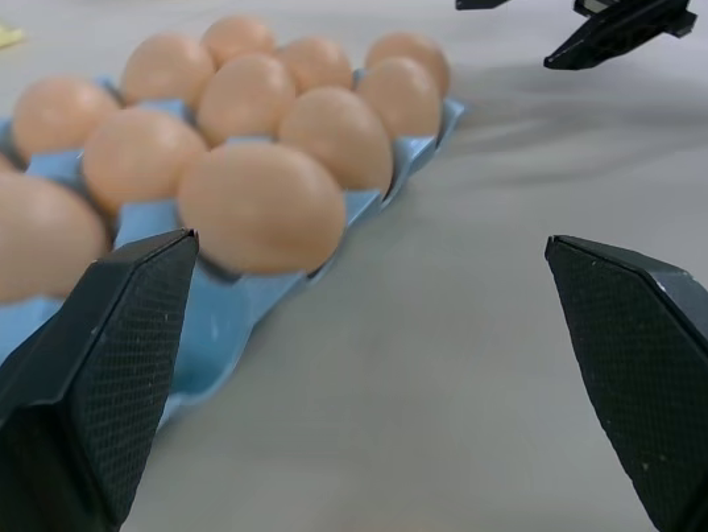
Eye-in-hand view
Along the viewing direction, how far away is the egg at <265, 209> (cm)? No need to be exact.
About 15 centimeters.

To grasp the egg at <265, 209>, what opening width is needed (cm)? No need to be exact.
It's about 5 centimeters across.

